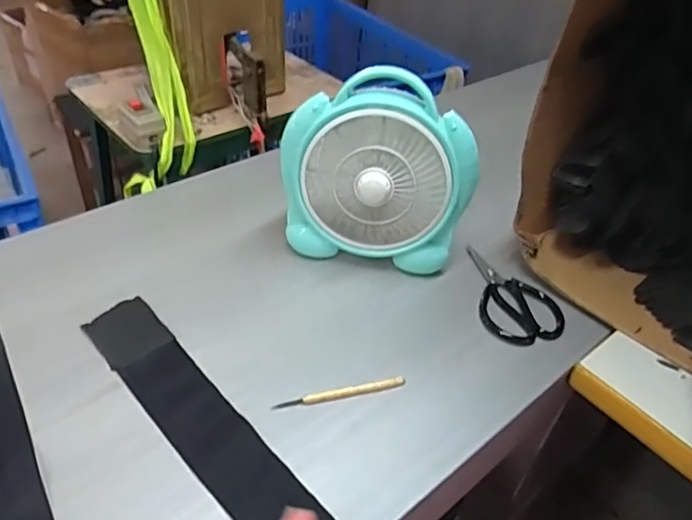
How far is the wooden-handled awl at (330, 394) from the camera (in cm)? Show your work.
Endpoints: (271, 408), (405, 381)
Physical size ~ 14.8 cm
Size in pixels = sqrt((405 - 271)**2 + (408 - 381)**2) = 137 px
Focal length ~ 570 px
Depth = focal length * physical size / size in pixels = 570 * 14.8 / 137 = 61.6 cm
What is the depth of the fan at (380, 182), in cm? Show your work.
Endpoints: (403, 68), (403, 271)
Physical size ~ 25.8 cm
Size in pixels = 271 - 68 = 203 px
Depth = focal length * physical size / size in pixels = 570 * 25.8 / 203 = 72.4 cm
